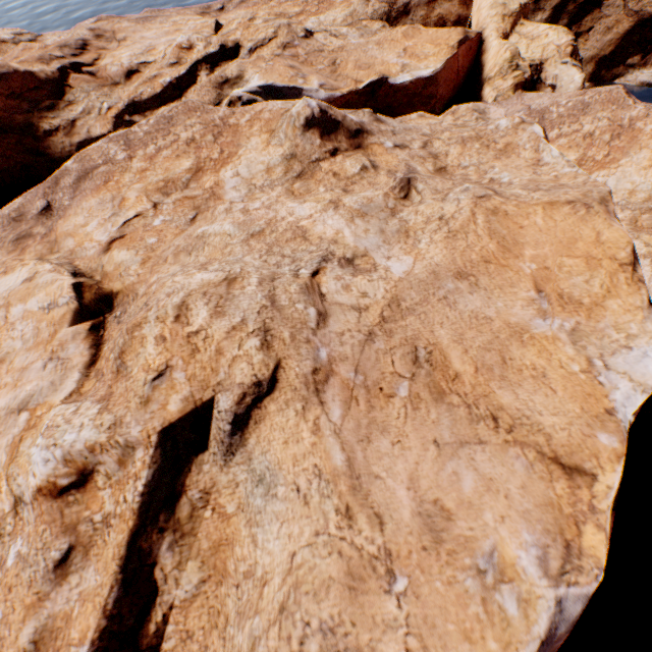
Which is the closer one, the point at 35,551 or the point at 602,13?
the point at 35,551

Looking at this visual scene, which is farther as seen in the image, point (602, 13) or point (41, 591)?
point (602, 13)

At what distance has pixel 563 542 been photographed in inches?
378

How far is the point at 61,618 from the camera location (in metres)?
10.0

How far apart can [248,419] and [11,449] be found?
9343 mm

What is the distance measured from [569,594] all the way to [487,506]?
2.70m

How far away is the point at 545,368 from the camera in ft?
41.1

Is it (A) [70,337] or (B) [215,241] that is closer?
(A) [70,337]

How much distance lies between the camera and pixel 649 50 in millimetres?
39344

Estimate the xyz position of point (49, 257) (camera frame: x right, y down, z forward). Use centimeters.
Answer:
(-1653, -411, 1948)

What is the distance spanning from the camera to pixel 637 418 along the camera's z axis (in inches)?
751

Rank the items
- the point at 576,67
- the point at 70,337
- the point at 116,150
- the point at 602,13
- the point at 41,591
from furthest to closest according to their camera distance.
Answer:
the point at 602,13
the point at 576,67
the point at 116,150
the point at 70,337
the point at 41,591

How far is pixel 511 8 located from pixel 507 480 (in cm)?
4904

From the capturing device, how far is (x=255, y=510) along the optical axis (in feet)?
36.4

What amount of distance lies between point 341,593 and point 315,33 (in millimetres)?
50709

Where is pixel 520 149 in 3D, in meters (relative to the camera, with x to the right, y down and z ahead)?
(12.59, -11.47, 21.16)

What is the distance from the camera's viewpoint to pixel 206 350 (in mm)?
12766

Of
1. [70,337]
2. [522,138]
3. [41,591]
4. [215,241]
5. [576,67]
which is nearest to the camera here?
[41,591]

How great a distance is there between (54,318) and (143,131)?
17.0m

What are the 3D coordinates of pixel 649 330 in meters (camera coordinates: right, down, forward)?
(12.44, 0.18, 12.54)

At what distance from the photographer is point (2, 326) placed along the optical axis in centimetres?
1581

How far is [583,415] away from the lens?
11.1 metres

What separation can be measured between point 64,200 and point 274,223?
15196 millimetres
